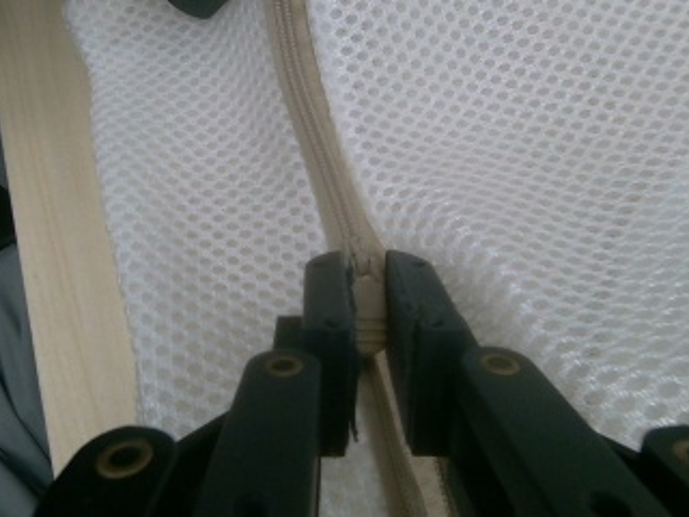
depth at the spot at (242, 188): 13.6 centimetres
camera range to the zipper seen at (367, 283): 9.6 centimetres
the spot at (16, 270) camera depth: 21.4 centimetres
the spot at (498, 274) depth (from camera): 11.2 centimetres
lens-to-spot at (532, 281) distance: 12.2 centimetres
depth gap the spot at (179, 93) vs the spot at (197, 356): 3.1 centimetres
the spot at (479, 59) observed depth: 14.3 centimetres
